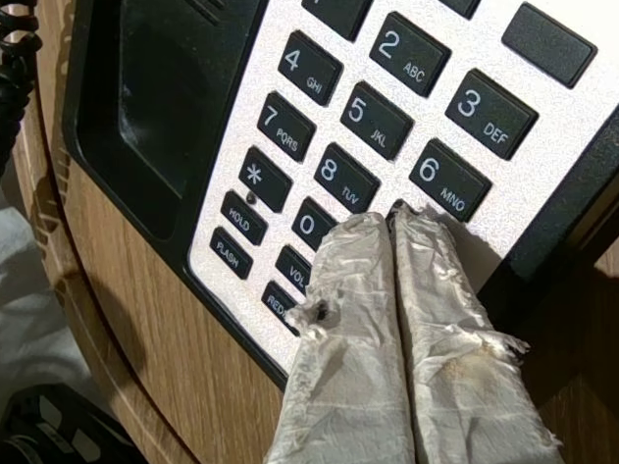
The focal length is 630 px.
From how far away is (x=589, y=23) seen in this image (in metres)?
0.097

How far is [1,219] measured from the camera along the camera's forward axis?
47.2cm

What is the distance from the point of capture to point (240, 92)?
0.502ft

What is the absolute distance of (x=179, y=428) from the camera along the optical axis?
253 millimetres

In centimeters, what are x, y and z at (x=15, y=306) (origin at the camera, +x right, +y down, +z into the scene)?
(-23.0, 5.9, 50.1)

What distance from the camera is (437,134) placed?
0.392 ft

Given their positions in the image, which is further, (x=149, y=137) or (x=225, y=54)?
(x=149, y=137)

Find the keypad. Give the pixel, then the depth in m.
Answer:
(371, 112), 0.127 m

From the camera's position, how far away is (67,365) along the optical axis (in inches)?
21.23

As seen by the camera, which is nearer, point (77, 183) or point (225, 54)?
point (225, 54)

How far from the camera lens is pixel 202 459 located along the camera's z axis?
24.8cm

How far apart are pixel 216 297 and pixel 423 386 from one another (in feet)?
0.342

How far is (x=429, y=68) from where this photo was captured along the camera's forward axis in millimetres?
116

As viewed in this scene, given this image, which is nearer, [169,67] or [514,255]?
[514,255]

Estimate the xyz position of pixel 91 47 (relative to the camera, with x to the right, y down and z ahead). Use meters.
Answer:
(-0.065, -0.055, 0.194)

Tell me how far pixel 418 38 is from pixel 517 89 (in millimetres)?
21

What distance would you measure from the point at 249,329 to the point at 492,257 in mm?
79

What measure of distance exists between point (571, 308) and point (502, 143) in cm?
6.1
